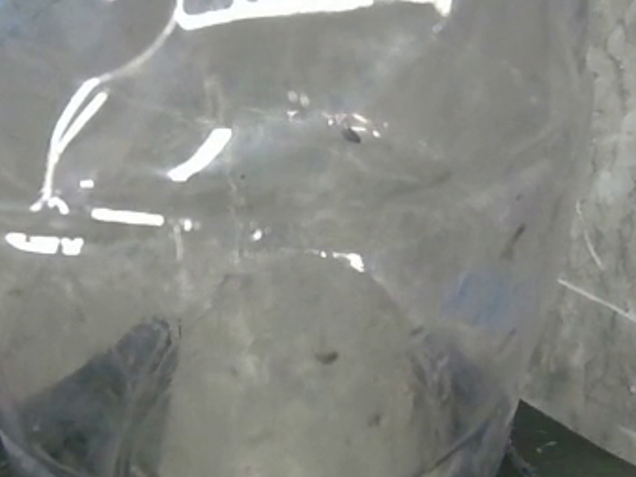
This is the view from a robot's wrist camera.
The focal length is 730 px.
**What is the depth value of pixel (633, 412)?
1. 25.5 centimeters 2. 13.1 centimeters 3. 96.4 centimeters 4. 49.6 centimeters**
1

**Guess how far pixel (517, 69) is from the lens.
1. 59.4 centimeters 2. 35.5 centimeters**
2

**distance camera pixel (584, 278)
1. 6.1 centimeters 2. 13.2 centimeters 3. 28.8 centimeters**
3

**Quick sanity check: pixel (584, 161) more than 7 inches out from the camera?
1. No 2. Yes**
2

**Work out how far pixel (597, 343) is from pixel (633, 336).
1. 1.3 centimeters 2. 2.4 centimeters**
1

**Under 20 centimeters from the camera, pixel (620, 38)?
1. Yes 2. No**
2

